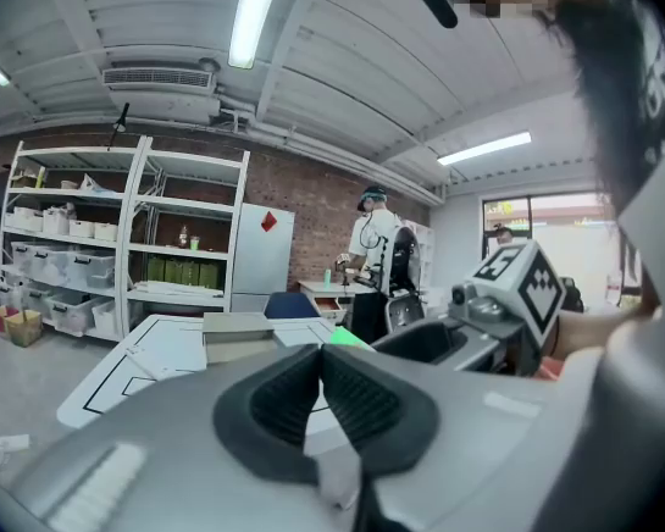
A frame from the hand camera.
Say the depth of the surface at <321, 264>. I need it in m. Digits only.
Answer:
2.64
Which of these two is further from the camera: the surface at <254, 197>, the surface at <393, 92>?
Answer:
surface at <254, 197>
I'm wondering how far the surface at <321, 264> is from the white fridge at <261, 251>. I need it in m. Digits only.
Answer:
1.15
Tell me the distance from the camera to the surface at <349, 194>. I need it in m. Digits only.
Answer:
2.76
